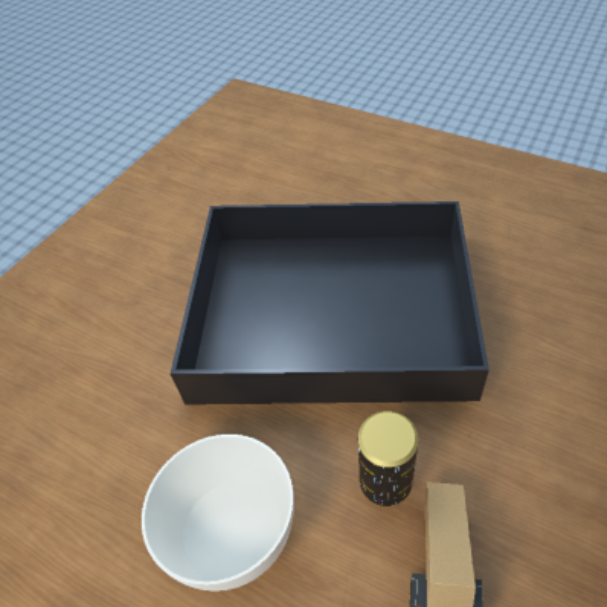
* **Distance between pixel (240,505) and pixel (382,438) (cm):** 20.8
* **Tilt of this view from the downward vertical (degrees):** 40
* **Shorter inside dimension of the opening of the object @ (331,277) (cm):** 31.2
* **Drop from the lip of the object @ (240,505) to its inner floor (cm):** 8.3
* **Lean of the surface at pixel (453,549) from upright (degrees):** 62
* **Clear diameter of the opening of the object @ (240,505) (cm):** 15.5
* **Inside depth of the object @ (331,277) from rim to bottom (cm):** 7.3
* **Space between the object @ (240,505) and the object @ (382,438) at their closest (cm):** 8.0
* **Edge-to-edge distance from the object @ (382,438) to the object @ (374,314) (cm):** 7.8
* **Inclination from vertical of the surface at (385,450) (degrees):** 90
